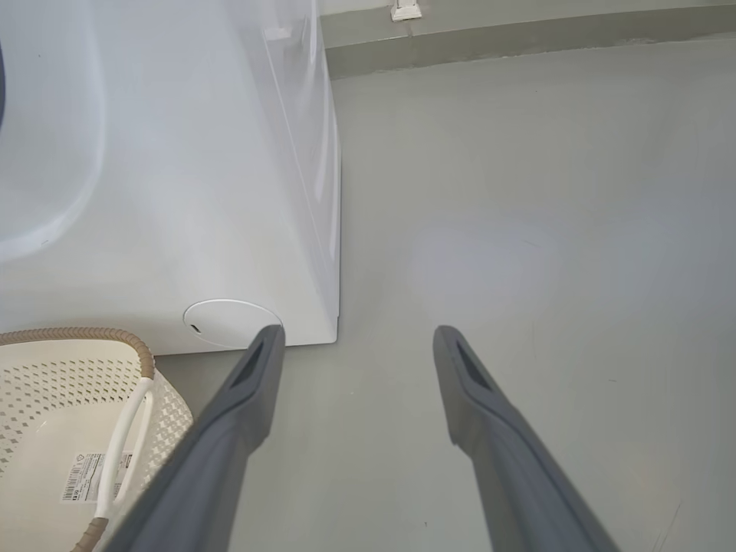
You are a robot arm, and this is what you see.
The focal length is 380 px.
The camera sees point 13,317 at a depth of 0.39m.
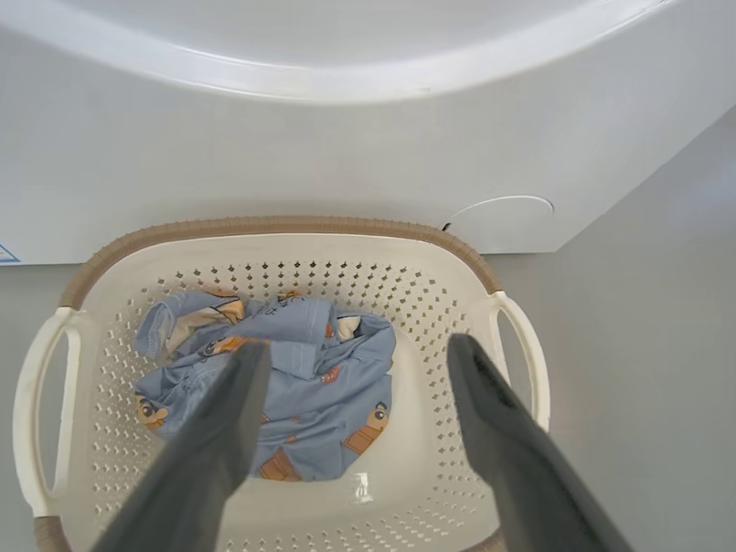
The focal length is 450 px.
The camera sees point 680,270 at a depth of 0.57m.
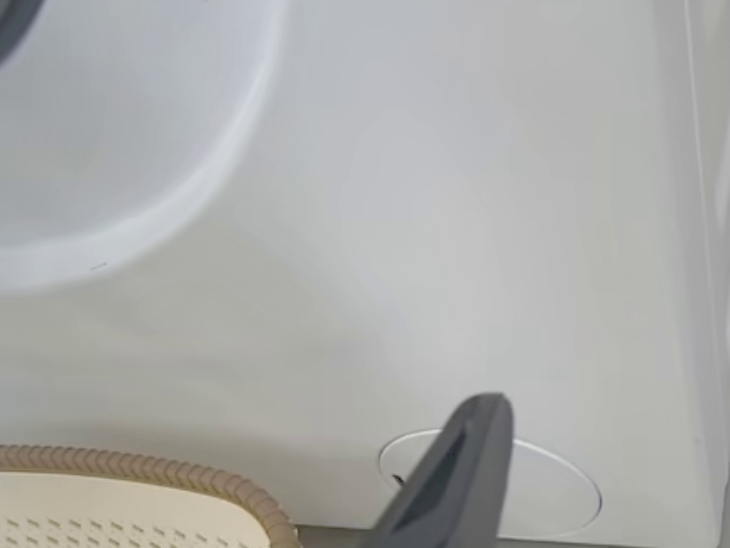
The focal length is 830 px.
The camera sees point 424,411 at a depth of 0.38m.
